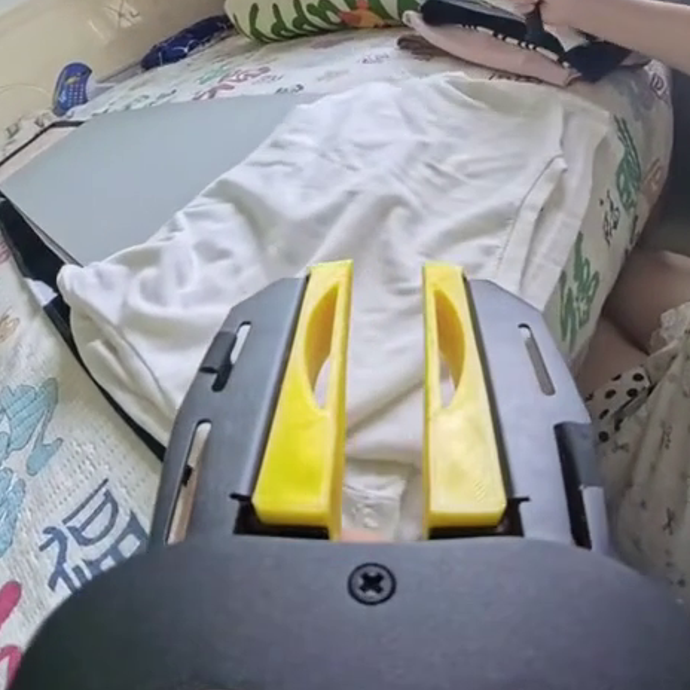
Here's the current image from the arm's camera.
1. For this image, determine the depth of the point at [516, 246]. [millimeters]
370
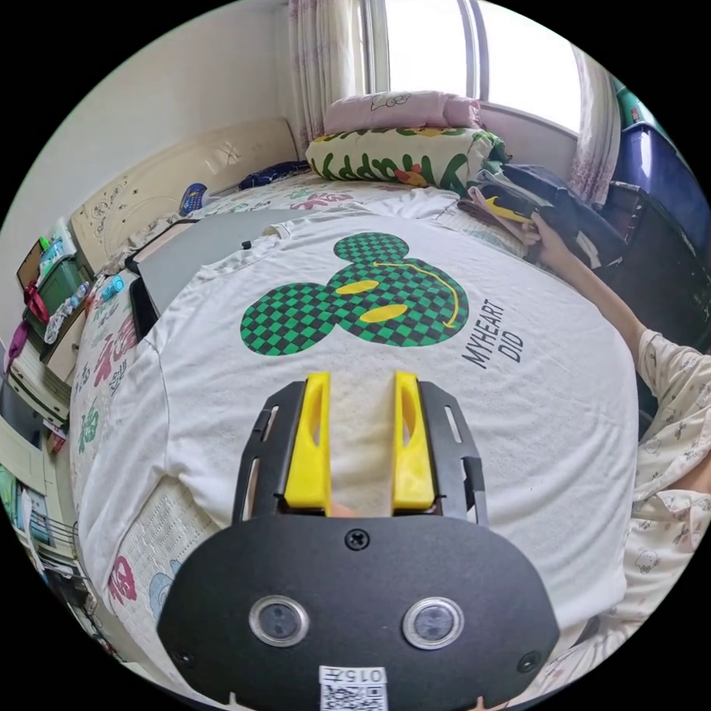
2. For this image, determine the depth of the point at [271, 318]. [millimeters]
326
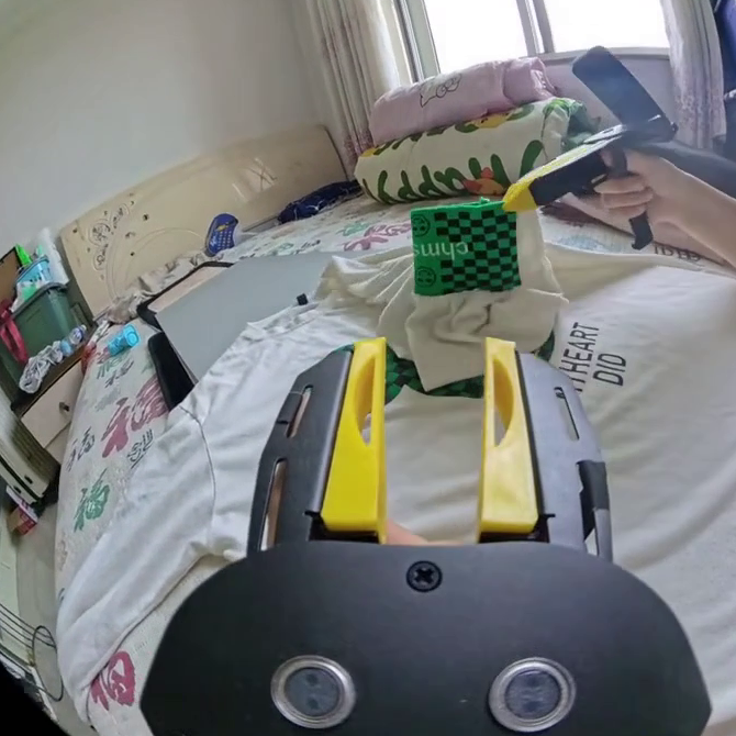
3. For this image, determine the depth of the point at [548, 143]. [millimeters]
843
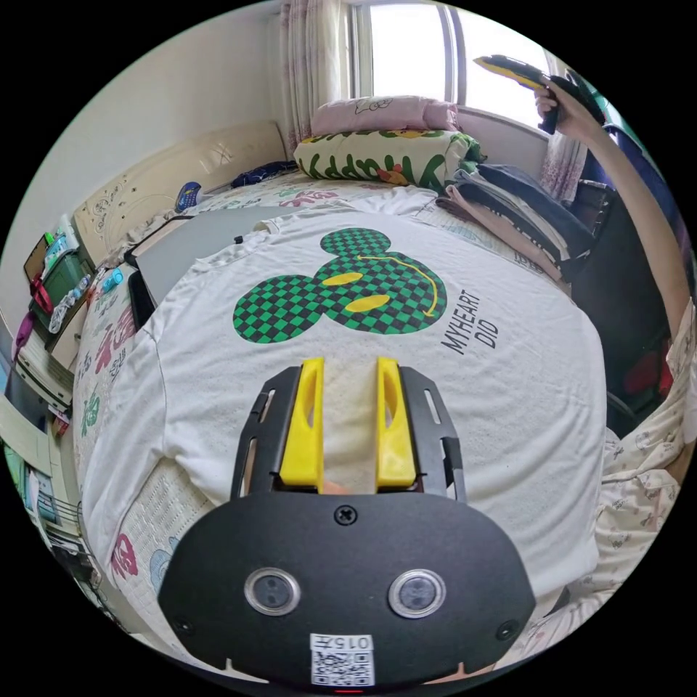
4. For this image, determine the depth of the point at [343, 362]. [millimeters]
255
